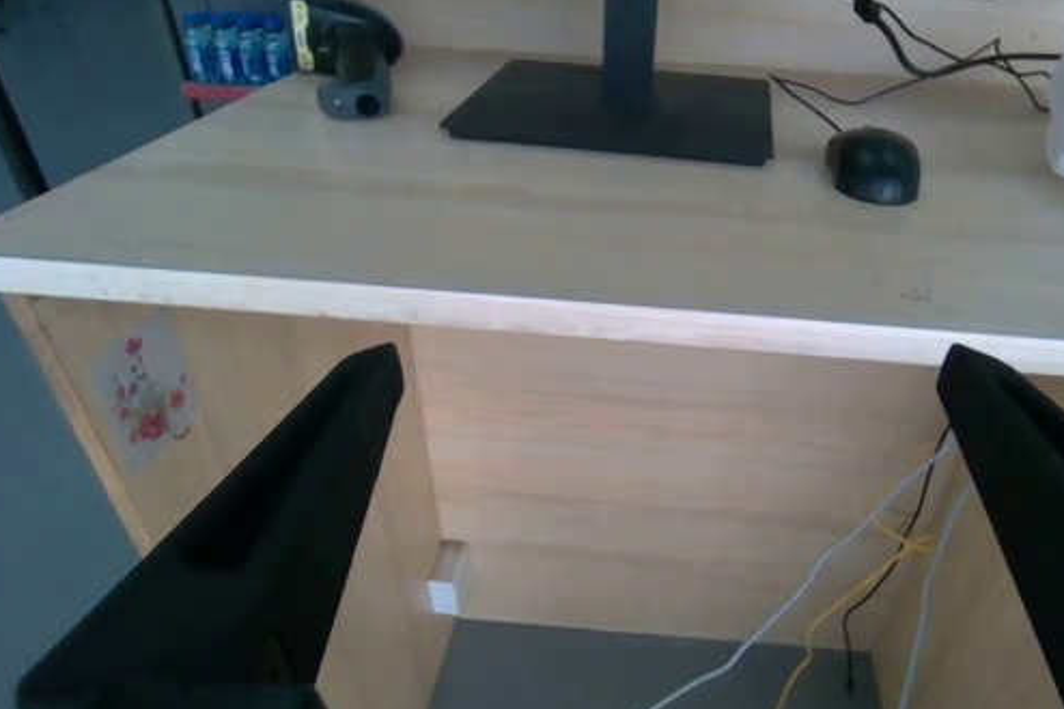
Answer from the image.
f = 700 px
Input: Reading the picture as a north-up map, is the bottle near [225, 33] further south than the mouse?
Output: no
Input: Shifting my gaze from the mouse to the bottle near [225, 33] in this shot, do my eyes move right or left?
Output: left
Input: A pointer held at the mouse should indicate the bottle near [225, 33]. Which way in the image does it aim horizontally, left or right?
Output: left
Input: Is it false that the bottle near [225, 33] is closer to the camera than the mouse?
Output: yes
